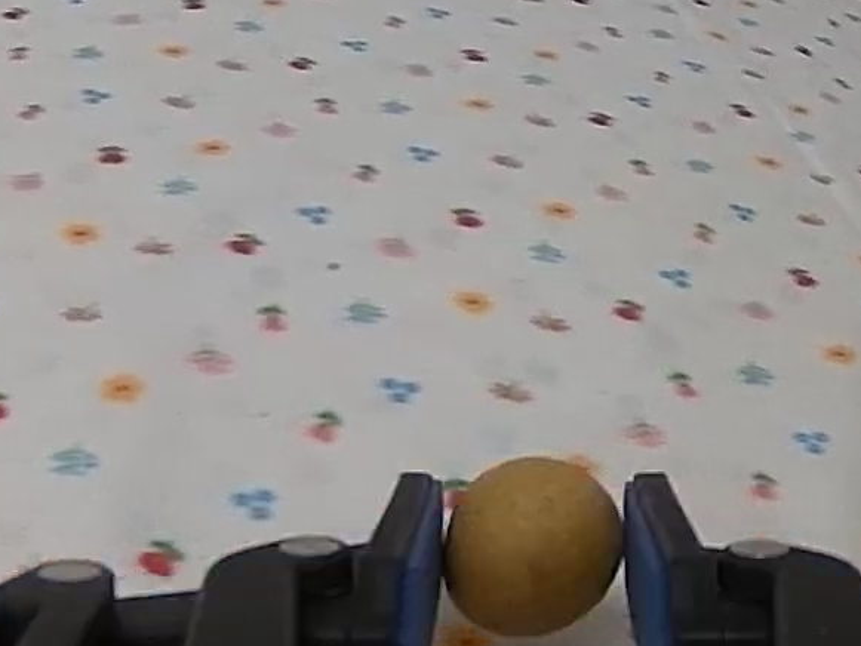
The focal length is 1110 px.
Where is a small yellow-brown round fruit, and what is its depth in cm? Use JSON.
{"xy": [531, 543], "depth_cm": 14.1}
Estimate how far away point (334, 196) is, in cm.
26.5
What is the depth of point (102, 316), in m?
0.211
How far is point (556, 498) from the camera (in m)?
0.145
